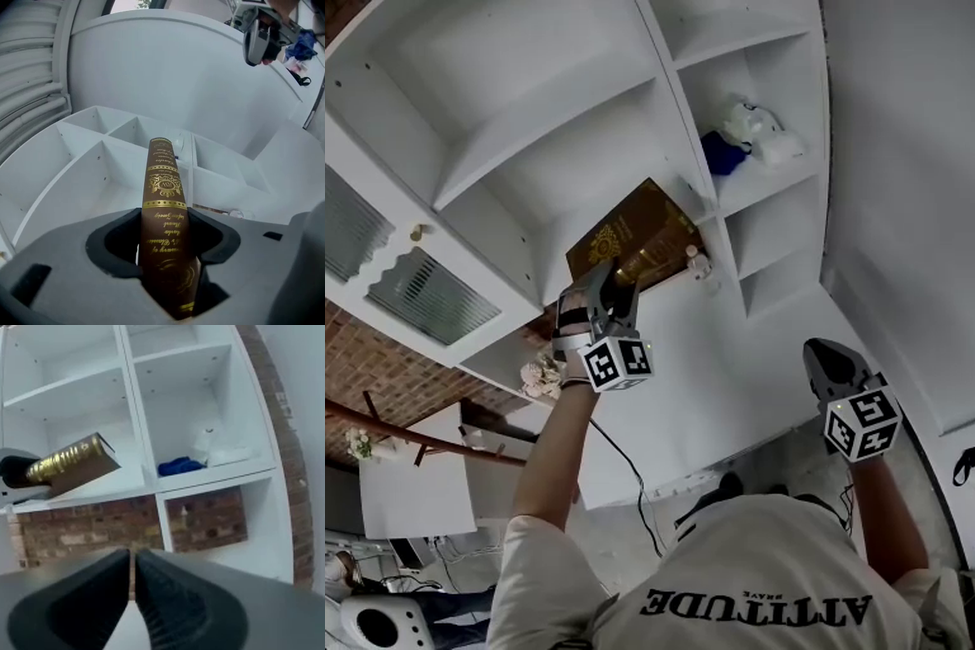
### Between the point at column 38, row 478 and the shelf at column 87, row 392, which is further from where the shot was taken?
The shelf at column 87, row 392.

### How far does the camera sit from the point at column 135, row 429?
0.414 m.

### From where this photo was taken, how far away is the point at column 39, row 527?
0.748 m.

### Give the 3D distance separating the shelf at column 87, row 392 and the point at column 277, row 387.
0.760 m.

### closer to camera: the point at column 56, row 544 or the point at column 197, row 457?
The point at column 197, row 457.

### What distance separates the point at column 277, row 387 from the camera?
0.695 m.

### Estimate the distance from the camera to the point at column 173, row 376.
0.502 m.

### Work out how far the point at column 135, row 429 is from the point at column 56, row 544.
0.657 m.

